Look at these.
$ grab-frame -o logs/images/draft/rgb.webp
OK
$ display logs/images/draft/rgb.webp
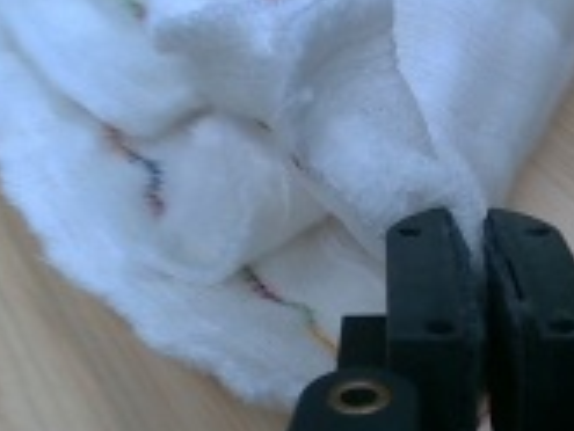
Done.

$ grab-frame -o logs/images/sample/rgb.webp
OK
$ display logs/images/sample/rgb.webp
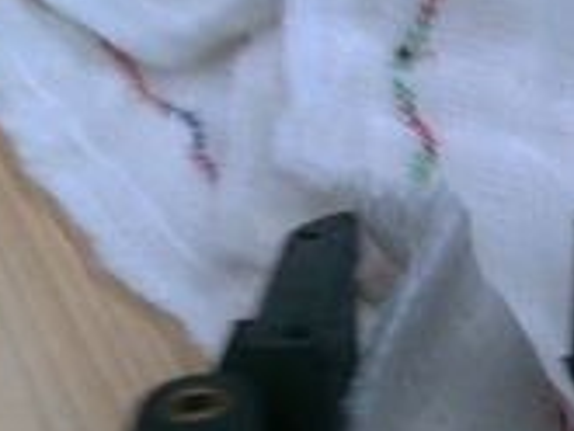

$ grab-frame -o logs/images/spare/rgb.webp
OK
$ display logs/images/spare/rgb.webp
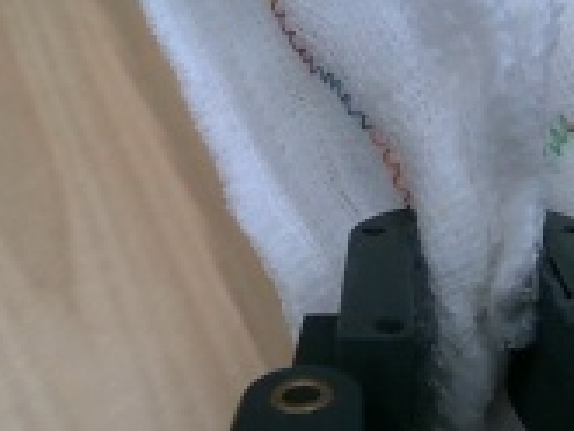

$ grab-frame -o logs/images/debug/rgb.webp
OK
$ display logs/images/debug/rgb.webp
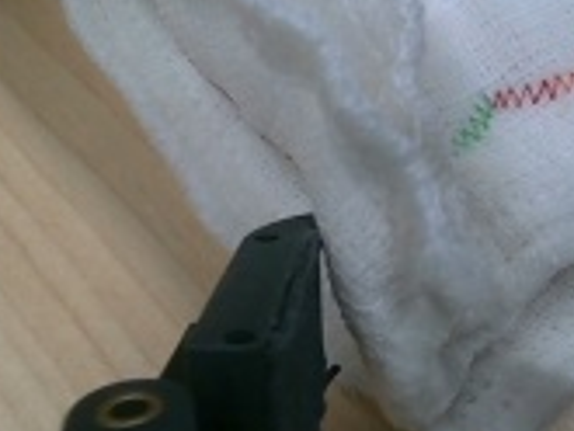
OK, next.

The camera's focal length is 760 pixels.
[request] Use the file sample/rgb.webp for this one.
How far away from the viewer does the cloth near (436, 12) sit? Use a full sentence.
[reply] As far as I can tell, the cloth near (436, 12) is 5.7 inches from the camera.
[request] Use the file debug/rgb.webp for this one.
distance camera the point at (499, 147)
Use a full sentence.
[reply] The point at (499, 147) lies at roughly 4.8 inches from the camera.
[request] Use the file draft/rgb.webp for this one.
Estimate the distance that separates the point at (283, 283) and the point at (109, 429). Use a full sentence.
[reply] The estimated distance from the point at (109, 429) to the point at (283, 283) is 1.8 inches.
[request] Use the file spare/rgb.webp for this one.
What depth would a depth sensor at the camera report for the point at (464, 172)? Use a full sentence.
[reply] The camera sees the point at (464, 172) at a depth of 3.5 inches.
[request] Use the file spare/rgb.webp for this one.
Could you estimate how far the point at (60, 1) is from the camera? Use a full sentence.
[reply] Seen from the camera, the point at (60, 1) lies at a depth of 6.0 inches.
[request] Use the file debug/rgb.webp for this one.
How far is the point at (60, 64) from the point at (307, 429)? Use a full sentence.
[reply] Taking depth into account, the point at (60, 64) and the point at (307, 429) are 3.9 inches apart.
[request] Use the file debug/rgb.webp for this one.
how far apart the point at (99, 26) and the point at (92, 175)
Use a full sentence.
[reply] The vector from the point at (99, 26) to the point at (92, 175) has a length of 1.3 inches.
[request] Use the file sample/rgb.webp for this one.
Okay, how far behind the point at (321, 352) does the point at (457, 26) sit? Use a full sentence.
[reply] The camera's distance to the point at (457, 26) is greater than its distance to the point at (321, 352) by 2.9 inches.
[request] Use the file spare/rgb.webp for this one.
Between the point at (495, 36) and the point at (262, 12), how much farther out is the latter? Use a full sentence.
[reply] Behind the point at (495, 36), at a greater camera distance, sits the point at (262, 12), by 1.7 inches.
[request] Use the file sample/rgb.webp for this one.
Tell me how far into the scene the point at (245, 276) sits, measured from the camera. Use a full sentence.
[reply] The image puts the point at (245, 276) at a depth of 5.4 inches.
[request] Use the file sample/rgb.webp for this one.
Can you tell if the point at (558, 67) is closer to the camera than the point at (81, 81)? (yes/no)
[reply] yes
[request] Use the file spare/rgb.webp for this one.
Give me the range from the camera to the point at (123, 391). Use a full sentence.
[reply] The distance between the lens and the point at (123, 391) is 4.5 inches.
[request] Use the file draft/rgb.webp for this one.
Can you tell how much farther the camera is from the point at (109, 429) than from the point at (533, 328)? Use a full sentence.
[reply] The range offset of the point at (109, 429) beyond the point at (533, 328) is 3.4 inches.
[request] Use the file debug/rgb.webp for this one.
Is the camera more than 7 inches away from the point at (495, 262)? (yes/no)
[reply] no
